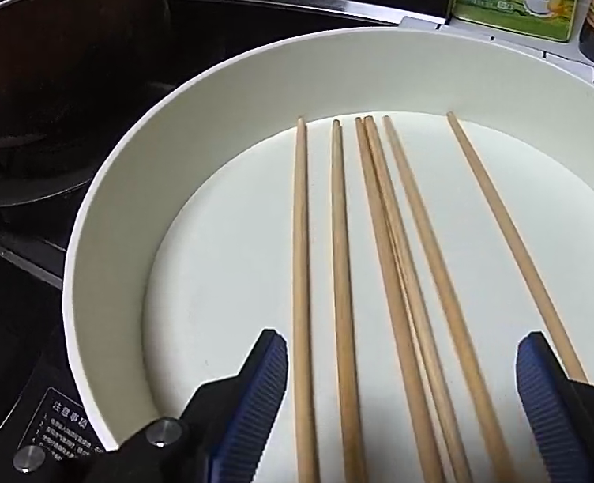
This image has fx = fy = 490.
1. How much distance separates the camera from the wide white plate at column 104, row 194 in centimetres? No need to be exact.
20 centimetres.
2. How much distance separates the camera from the lidded brown pot at column 32, row 34 in centimetres? No need to be exact.
21 centimetres.
3. How much distance separates the camera from the surface at column 407, row 0 in centimetres? No need to be exact.
43 centimetres.
4. How much distance separates the camera from the surface at column 201, row 291 in centimetres? No need to be exact.
23 centimetres.
5. How much distance separates the camera from the surface at column 282, row 216 in centimetres? No need to be exact.
26 centimetres.
6. How much distance separates the camera from the surface at column 72, row 359 in centimetres? No need to be exact.
15 centimetres.
